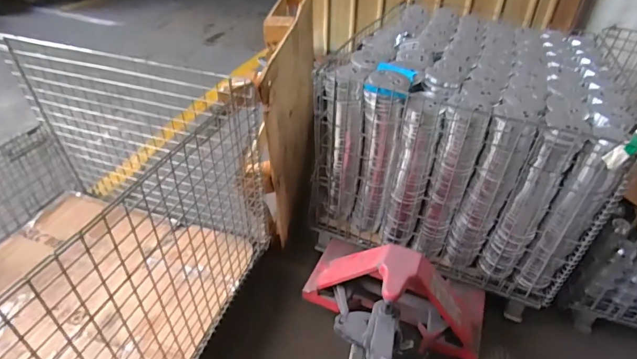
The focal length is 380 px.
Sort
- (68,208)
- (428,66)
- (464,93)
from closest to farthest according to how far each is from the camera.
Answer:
(464,93) < (428,66) < (68,208)

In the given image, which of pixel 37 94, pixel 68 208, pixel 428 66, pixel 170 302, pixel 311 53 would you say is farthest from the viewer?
pixel 311 53

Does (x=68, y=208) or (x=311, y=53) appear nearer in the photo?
(x=68, y=208)

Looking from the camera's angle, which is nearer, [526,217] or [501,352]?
[526,217]

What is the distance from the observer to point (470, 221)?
1382 millimetres

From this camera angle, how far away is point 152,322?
3.382 feet

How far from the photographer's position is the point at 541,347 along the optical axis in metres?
1.522

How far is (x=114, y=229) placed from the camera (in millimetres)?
823

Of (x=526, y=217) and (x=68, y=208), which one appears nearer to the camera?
(x=526, y=217)

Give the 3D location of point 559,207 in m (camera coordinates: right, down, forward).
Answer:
(0.810, 0.093, 1.214)

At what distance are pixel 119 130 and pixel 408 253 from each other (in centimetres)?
123.3

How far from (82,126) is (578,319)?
216.6 centimetres

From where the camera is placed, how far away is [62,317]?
0.764m

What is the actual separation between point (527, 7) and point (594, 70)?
1240 millimetres

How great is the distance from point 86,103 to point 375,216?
118.5 centimetres

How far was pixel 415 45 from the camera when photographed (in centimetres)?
151.0

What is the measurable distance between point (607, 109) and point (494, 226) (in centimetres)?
53.5

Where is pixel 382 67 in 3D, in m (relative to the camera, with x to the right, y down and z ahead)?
(0.228, -0.390, 1.307)

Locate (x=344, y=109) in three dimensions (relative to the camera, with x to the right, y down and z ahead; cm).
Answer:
(9.3, -24.2, 130.5)

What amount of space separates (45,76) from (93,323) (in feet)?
3.480

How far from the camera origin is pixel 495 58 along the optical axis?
1459 mm

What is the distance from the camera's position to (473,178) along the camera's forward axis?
4.158 feet

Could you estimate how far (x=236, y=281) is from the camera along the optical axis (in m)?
1.487
